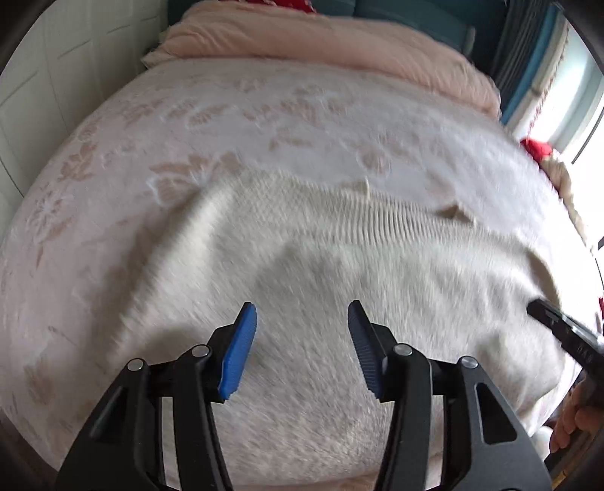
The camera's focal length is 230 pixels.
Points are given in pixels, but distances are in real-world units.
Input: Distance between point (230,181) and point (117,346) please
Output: 18.8 centimeters
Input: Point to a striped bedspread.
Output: no striped bedspread visible
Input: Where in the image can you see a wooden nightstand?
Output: wooden nightstand not visible
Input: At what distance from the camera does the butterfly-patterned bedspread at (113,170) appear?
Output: 21.8 centimeters
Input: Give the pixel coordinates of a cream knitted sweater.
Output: (339,264)
